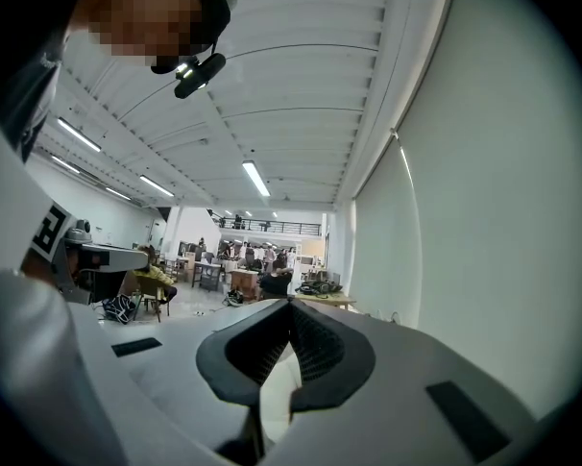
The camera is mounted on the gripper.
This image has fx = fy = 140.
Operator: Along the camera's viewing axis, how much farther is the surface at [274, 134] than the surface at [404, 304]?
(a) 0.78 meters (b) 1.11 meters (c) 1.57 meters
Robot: (a)
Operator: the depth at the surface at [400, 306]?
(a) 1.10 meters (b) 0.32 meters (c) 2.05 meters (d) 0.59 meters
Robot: (a)
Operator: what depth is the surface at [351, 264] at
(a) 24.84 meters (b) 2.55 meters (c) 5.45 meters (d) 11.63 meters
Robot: (b)
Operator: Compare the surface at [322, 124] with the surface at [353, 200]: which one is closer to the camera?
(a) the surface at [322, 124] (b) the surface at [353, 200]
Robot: (a)
